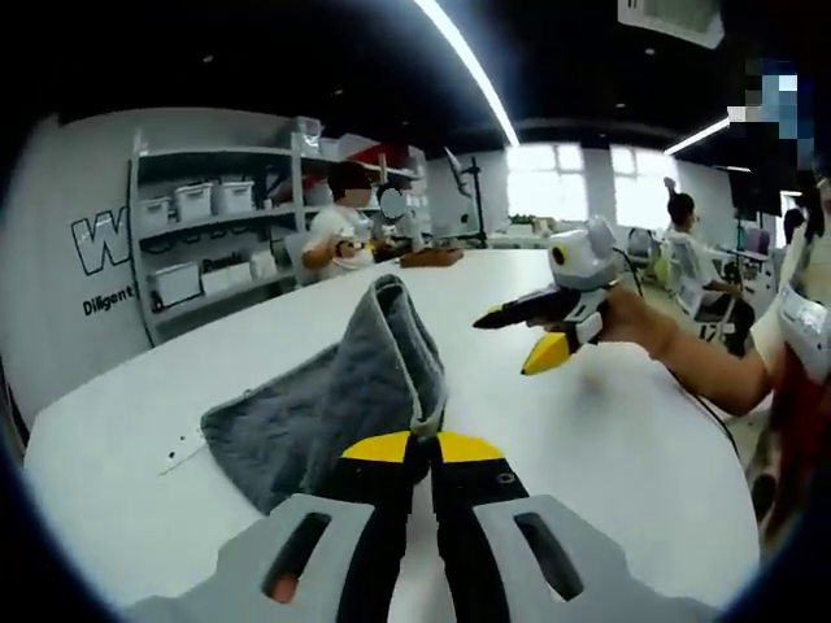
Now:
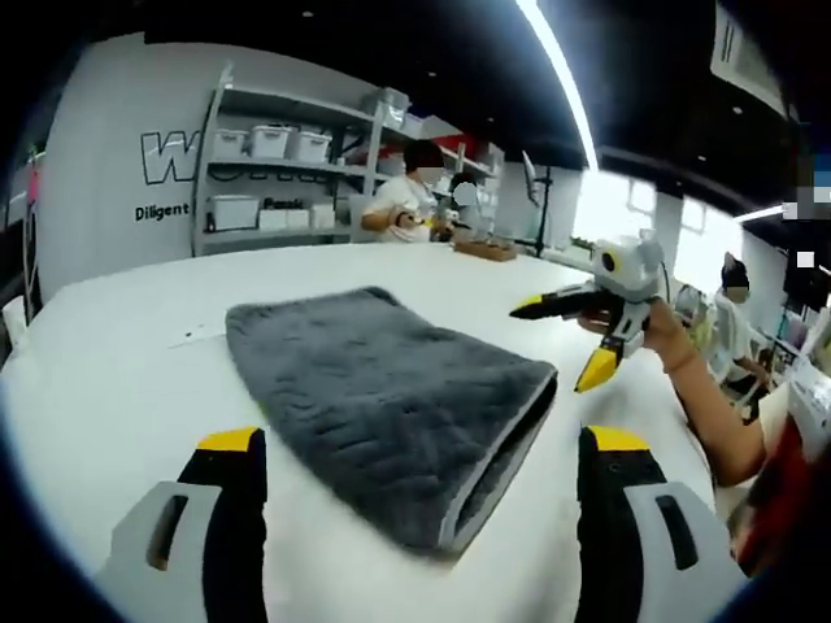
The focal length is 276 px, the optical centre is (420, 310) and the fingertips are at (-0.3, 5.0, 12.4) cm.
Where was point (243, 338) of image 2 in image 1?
[227, 446]
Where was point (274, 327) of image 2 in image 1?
[254, 425]
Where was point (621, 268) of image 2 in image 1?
[571, 259]
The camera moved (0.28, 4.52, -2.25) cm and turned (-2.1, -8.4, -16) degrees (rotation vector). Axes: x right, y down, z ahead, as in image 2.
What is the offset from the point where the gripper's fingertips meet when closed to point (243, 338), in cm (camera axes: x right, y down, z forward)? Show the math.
In image 1: (227, 446)
Lens distortion: too large to triangulate
Depth: about 25.9 cm
Right of the camera: about -19.6 cm
Down from the camera: about 3.0 cm
From the fingertips = (right, down, depth) - fingertips = (-19.6, 3.0, 25.9) - (-0.3, 5.0, 12.4) = (-19.3, -2.0, 13.5) cm
Would the fingertips close on that exact spot? no
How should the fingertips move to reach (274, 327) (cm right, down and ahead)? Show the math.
In image 1: (254, 425)
Lens distortion: too large to triangulate
Depth: about 28.8 cm
Right of the camera: about -16.9 cm
Down from the camera: about 2.0 cm
From the fingertips = (right, down, depth) - fingertips = (-16.9, 2.0, 28.8) - (-0.3, 5.0, 12.4) = (-16.6, -3.0, 16.4) cm
Would the fingertips close on that exact spot? no
